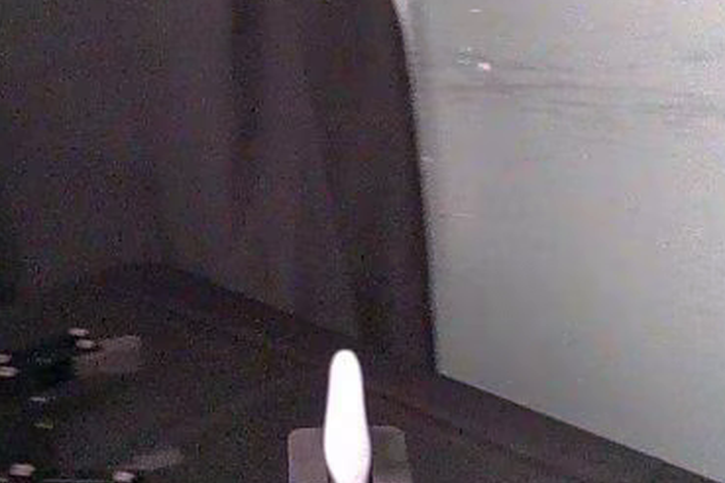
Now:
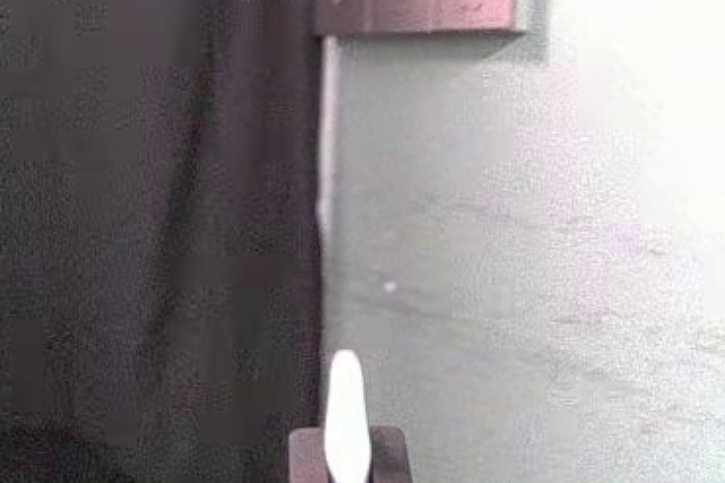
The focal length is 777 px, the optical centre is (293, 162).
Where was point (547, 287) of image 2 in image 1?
[667, 24]
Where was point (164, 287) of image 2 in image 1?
[240, 103]
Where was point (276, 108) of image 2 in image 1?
out of view
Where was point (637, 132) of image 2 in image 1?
out of view
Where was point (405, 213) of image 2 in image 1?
out of view
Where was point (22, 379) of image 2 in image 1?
[111, 215]
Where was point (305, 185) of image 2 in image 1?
out of view
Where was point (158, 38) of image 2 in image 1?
out of view
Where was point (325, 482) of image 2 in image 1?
on the gripper
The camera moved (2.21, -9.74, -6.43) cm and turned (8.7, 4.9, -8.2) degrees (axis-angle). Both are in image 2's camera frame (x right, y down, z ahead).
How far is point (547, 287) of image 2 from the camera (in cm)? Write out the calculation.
In image 1: (667, 24)
Lens distortion: small
Corrected for the turn = (667, 24) rotated by (-8.7, -4.9, 8.2) degrees = (592, 193)
Parallax in y = 193 − 287 = -94 px
Pixels from centre = 193 − 162 = 31 px
Depth = (focal length × move down − pixels from centre × move ahead) / parallax = (777 × (-9.74) − 31 × (-6.43)) / (-94) = (-7567.98 − (-199.33)) / (-94) = -7368.65 / (-94) = 78.4 cm
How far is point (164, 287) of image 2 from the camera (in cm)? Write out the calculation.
In image 1: (240, 103)
Lens distortion: small
Corrected for the turn = (240, 103) rotated by (-8.7, -4.9, 8.2) degrees = (173, 209)
Parallax in y = 209 − 287 = -78 px
Pixels from centre = 209 − 162 = 47 px
Depth = (focal length × move down − pixels from centre × move ahead) / parallax = (777 × (-9.74) − 47 × (-6.43)) / (-78) = (-7567.98 − (-302.21)) / (-78) = -7265.77 / (-78) = 93.2 cm
